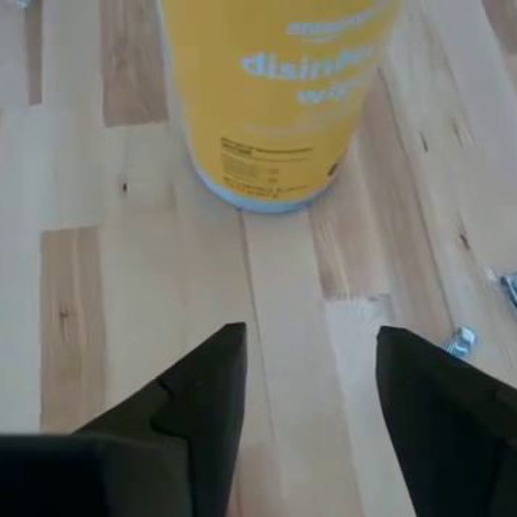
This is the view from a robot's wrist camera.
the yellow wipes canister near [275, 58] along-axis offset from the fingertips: 0.10 metres
